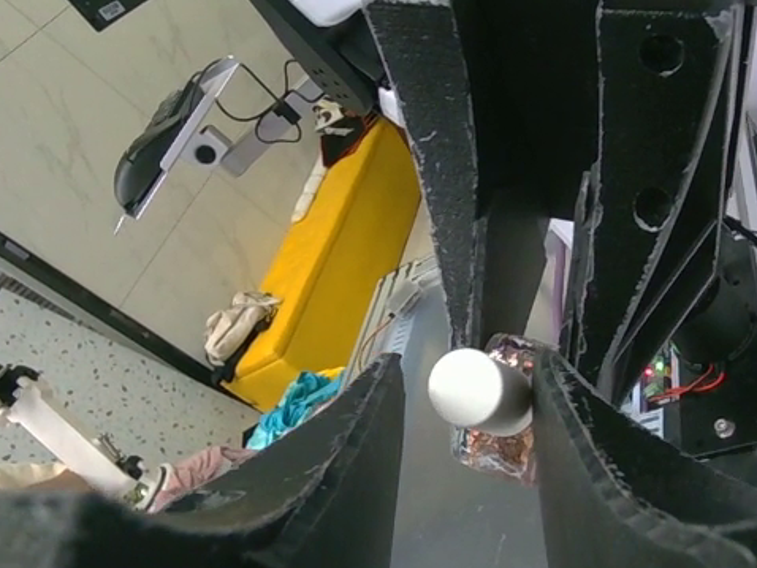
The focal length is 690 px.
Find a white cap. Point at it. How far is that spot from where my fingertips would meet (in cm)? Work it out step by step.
Where the fingertips would meet: pixel (468, 362), depth ≈ 14.9 cm
White cap: pixel (480, 394), depth ≈ 13.2 cm
Ahead = object depth - fingertip depth = 13.2 - 14.9 = -1.7 cm
Right of the fingertips ≈ 0.2 cm
Down from the fingertips ≈ 0.4 cm
Straight-line distance = sqrt(ahead^2 + right^2 + down^2) = sqrt((-1.7)^2 + 0.2^2 + 0.4^2) = 1.8 cm
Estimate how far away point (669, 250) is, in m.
0.157
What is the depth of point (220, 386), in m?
2.532
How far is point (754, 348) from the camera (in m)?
0.508
